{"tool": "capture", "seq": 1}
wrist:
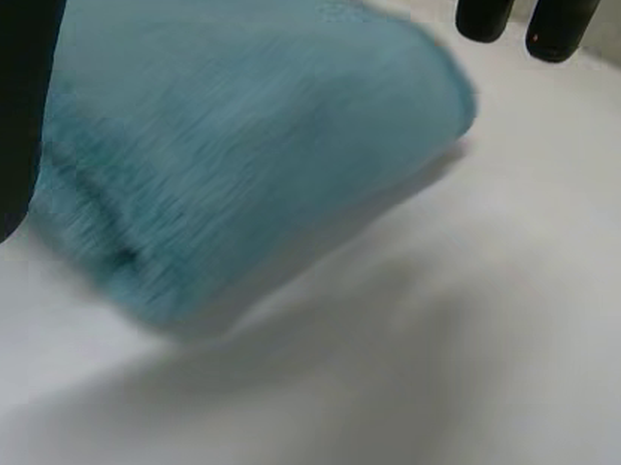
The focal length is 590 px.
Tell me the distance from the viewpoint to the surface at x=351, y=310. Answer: I'd say 8.3 inches.
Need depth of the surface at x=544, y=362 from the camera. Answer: About 8.4 inches from the camera.
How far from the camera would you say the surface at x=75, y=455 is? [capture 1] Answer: It's roughly 5.8 inches from the lens.
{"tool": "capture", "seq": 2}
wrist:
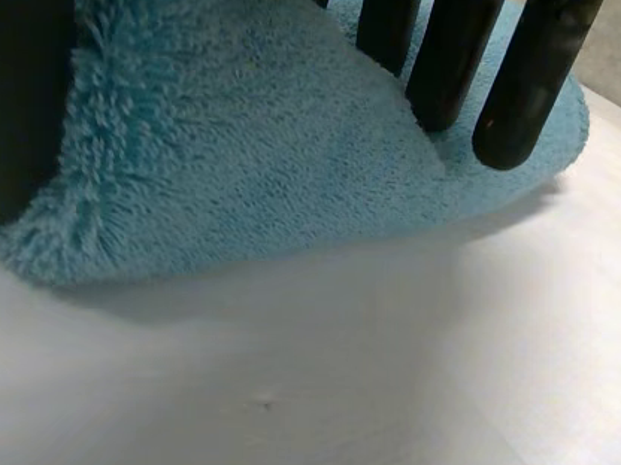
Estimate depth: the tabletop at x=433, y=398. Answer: Approximately 4.5 inches.
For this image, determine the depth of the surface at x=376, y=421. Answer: Roughly 4.1 inches.
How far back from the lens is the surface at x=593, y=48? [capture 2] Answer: I'd say 24.4 inches.
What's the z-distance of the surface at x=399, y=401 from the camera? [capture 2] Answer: Estimated at 4.3 inches.
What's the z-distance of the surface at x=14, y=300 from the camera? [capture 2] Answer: I'd estimate 3.8 inches.
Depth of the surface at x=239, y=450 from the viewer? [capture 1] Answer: Roughly 6.3 inches.
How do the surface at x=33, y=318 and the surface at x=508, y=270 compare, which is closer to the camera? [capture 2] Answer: It's the surface at x=33, y=318.
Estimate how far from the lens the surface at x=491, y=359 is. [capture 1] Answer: About 8.2 inches from the camera.
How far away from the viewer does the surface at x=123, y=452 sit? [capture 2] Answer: Around 3.2 inches.
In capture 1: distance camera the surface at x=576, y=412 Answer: Maybe 7.8 inches.
